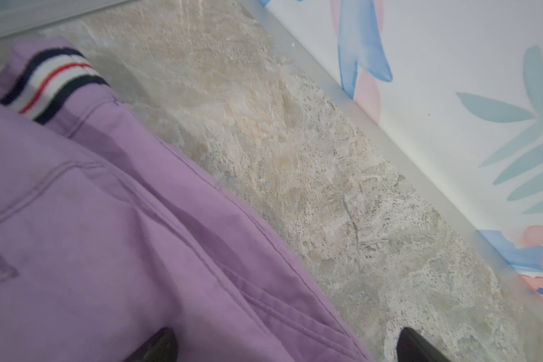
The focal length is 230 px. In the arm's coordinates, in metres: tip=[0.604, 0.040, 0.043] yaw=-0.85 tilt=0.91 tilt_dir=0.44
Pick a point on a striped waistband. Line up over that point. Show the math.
Striped waistband: pixel (50, 85)
Going straight down, the gripper lands at: (272, 331)
Gap right in the image: about -0.110 m
Gap up in the image: about 0.097 m
Image right, in the arm's axes = (cos(yaw), sin(yaw)) = (cos(-0.85), sin(-0.85)) = (0.660, -0.751)
Image up, in the arm's axes = (-sin(yaw), cos(yaw)) = (0.751, 0.660)
Move = gap right * image right + gap up * image up = -0.110 * (0.660, -0.751) + 0.097 * (0.751, 0.660) = (0.000, 0.147) m
Goal = tip + move = (0.604, 0.040) + (0.000, 0.147) = (0.604, 0.187) m
Length of the move = sqrt(0.000^2 + 0.147^2) = 0.147 m
Already lined up (within 0.02 m)? 0.147 >= 0.02, so no
